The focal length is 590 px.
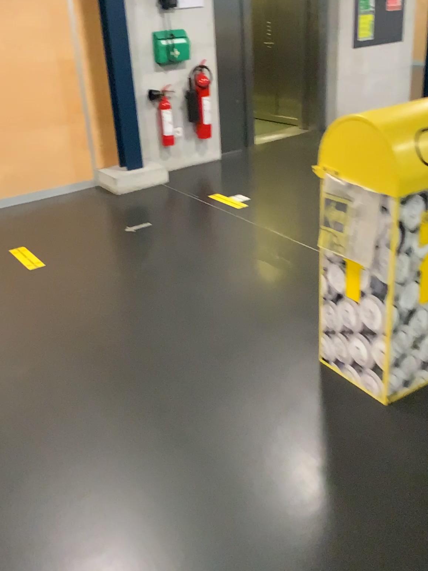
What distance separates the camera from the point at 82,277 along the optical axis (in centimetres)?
345

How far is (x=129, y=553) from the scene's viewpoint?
1.75 m

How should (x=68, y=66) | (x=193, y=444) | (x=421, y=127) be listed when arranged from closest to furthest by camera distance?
(x=421, y=127) < (x=193, y=444) < (x=68, y=66)

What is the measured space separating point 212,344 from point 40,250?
1674mm

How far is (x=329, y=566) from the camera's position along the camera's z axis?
1.67 meters

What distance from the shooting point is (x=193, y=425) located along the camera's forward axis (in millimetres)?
2223

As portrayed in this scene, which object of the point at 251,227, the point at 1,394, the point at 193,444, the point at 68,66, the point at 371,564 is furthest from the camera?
the point at 68,66

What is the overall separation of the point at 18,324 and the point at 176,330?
822 millimetres

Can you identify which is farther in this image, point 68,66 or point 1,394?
point 68,66

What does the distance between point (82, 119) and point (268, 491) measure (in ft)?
12.6

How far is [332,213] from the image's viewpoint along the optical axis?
219cm

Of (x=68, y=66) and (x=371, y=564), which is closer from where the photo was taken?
(x=371, y=564)

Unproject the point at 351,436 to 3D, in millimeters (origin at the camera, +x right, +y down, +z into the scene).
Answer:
(488, 532, 2130)

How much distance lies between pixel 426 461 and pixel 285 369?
0.70 meters

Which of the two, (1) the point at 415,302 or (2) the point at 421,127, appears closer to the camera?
(2) the point at 421,127

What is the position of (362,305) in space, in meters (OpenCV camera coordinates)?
(0.55, 0.07, 2.21)

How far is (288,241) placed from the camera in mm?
3718

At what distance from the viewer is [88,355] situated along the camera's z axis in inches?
106

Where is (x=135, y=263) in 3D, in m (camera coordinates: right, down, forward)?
(-0.48, -0.13, 3.57)

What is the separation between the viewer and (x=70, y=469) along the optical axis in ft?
6.74

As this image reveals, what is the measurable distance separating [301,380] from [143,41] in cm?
353

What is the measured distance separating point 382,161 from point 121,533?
1422 millimetres

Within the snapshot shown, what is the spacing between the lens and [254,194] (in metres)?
4.57
